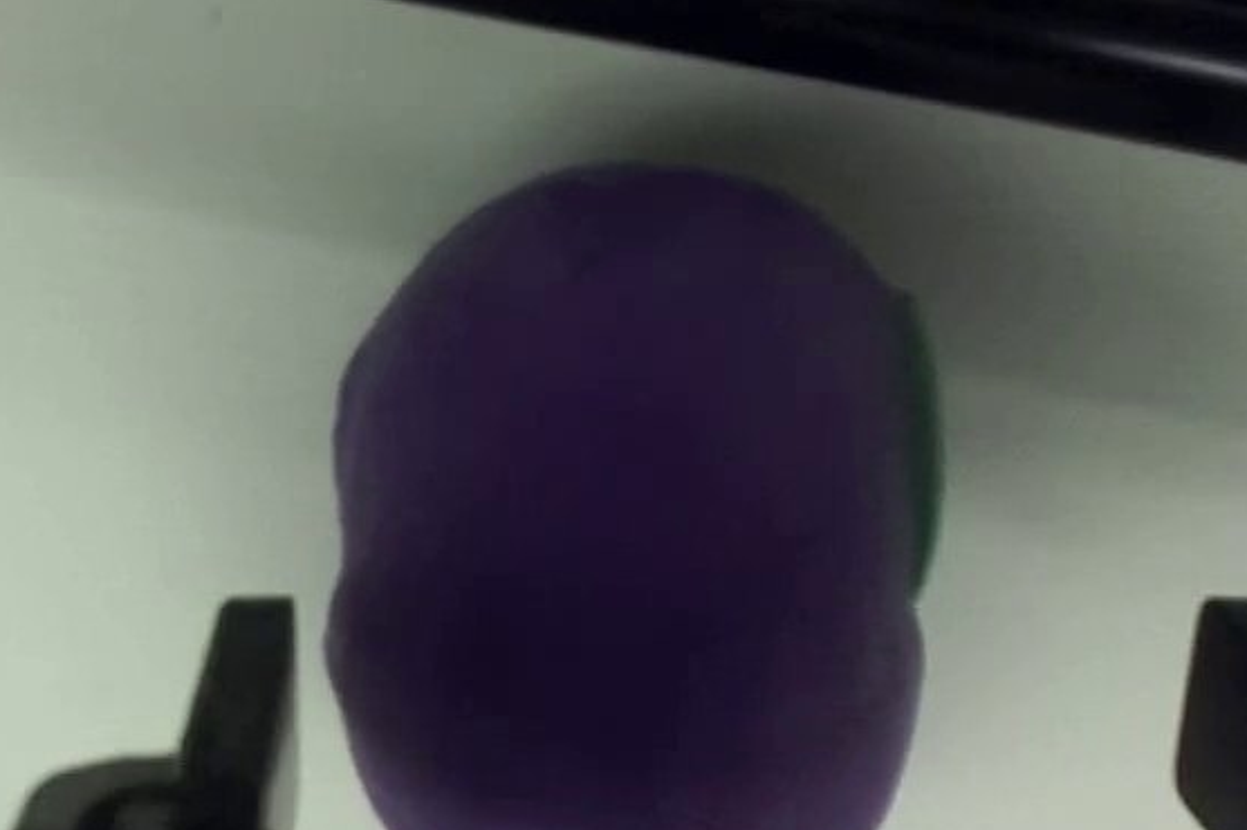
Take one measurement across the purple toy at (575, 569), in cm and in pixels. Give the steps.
Real span ≈ 5.4 cm
Opposite edges: (344, 562), (915, 581)
Span in the image = sqrt((915 - 344)^2 + (581 - 562)^2) = 571 px
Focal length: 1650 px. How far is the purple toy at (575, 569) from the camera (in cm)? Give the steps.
Distance = focal length * real span / span in the image = 1650 * 5.4 / 571 = 15.6 cm
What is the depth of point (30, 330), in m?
0.220
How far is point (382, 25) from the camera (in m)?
0.205
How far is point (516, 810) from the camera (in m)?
0.147
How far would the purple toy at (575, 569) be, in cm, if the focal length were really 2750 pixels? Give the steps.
Distance = focal length * real span / span in the image = 2750 * 5.4 / 571 = 26.0 cm
